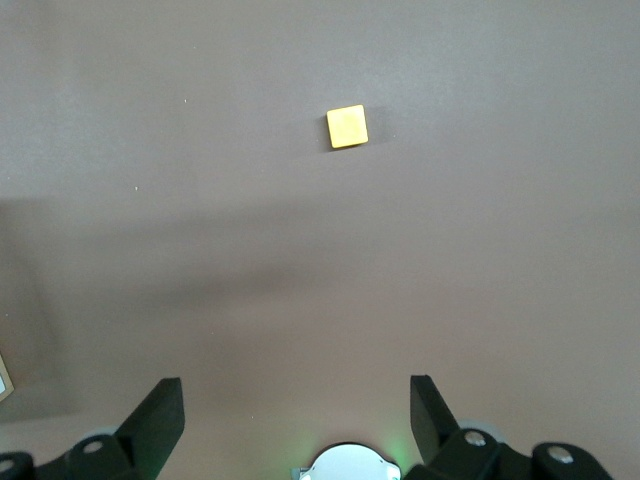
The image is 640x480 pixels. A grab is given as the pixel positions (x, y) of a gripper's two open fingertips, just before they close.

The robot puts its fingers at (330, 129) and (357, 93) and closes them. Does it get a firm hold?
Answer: No

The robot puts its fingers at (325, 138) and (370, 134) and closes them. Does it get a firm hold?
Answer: Yes

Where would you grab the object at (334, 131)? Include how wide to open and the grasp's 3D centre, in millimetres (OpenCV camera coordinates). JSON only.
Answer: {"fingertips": [[322, 132], [370, 123]], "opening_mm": 69, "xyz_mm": [34, -162, 551]}

